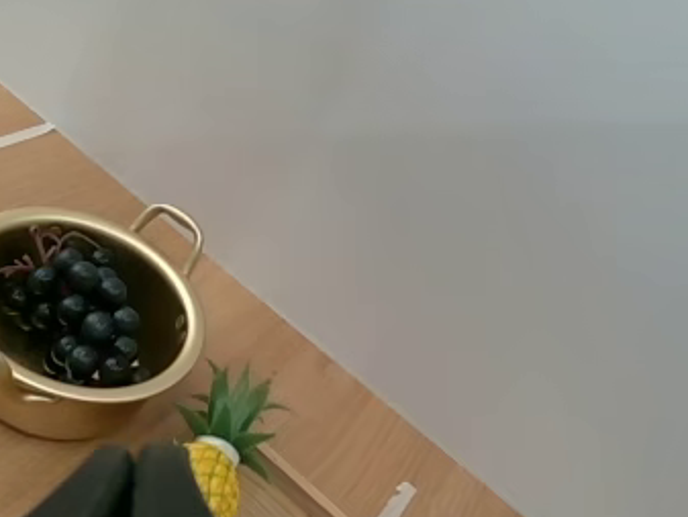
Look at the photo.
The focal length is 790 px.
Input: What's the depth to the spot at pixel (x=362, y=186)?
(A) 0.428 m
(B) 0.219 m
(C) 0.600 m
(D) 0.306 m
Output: C
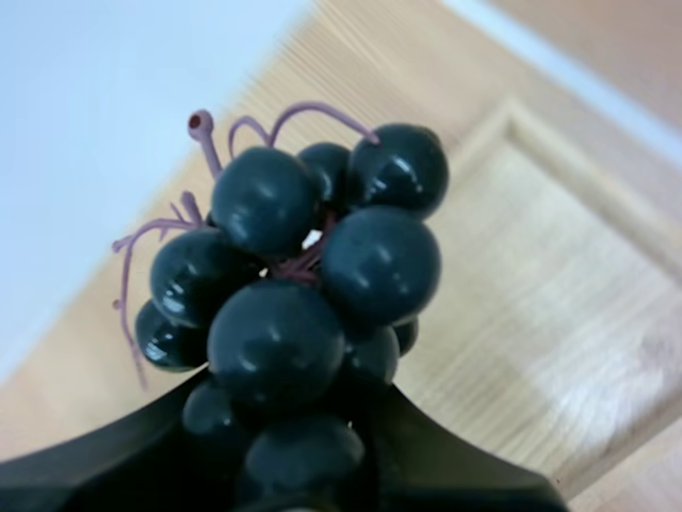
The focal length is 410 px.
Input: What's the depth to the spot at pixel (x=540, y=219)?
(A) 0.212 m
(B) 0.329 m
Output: A
